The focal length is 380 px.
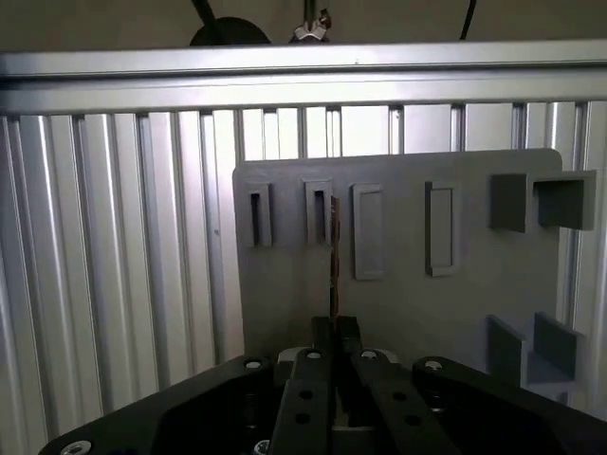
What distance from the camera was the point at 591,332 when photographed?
10.04 inches

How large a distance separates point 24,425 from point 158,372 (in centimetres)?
10.2

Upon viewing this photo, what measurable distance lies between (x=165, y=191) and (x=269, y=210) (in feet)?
0.240

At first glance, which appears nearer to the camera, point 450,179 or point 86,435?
point 86,435

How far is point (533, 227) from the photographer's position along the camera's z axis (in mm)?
238

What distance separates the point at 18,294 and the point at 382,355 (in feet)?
0.811

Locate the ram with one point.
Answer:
(334, 257)

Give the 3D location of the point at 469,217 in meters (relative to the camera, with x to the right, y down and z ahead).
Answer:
(0.104, -0.009, 0.235)

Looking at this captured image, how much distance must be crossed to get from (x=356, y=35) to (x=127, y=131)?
895 millimetres

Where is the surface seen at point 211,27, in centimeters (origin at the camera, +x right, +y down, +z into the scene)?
(-19.1, -42.1, 76.9)

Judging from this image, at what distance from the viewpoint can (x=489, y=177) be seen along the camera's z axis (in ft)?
0.760

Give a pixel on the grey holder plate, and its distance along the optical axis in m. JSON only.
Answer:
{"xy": [455, 314], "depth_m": 0.244}

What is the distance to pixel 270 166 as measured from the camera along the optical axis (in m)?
0.228

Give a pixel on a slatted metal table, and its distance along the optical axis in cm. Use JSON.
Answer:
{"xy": [115, 285], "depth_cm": 24.5}

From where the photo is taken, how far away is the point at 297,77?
232 mm

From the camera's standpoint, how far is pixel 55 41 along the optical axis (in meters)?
0.958

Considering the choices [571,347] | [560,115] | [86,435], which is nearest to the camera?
[86,435]

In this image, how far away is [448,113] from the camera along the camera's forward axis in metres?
0.235

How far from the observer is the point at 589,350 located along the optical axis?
257mm

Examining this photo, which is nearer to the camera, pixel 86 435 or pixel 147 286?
pixel 86 435
